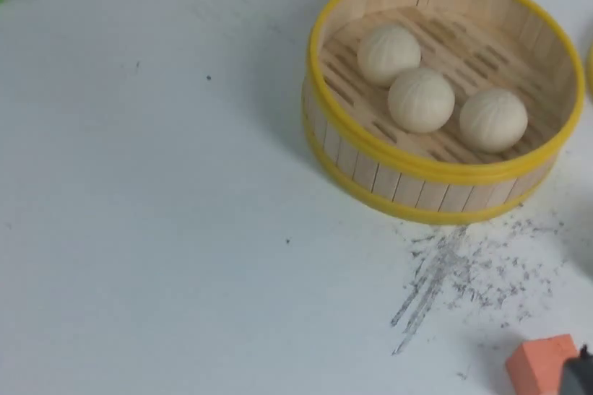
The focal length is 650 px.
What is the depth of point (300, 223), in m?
0.504
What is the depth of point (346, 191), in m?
0.523
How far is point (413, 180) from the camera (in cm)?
47.1
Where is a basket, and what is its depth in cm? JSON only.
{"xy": [492, 39], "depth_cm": 57.6}
